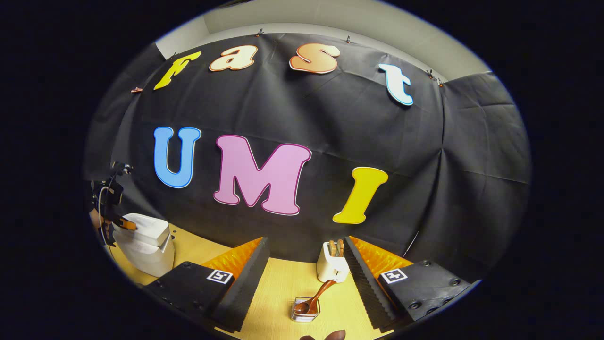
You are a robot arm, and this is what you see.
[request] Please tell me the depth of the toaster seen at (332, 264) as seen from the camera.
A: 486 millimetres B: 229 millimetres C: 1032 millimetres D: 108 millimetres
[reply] A: 486 millimetres
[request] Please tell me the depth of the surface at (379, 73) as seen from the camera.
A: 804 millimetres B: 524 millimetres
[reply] B: 524 millimetres
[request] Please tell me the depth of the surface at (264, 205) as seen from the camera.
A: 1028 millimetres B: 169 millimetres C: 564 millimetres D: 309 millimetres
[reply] C: 564 millimetres
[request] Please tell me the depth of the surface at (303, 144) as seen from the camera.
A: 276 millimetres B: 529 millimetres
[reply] B: 529 millimetres
